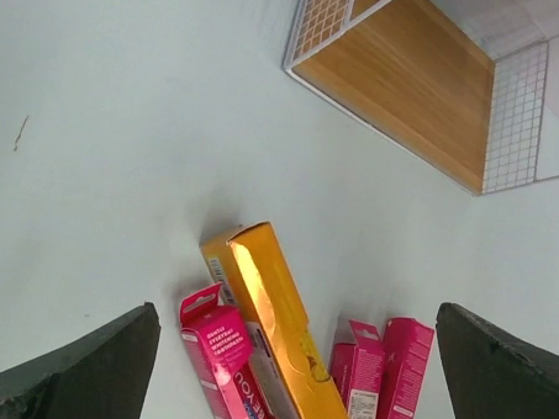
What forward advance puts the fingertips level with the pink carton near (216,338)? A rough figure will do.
about 9 centimetres

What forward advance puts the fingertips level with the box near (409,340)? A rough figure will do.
about 15 centimetres

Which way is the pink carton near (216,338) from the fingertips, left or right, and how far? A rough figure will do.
left: 6 centimetres

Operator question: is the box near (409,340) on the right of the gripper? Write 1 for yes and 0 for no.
1

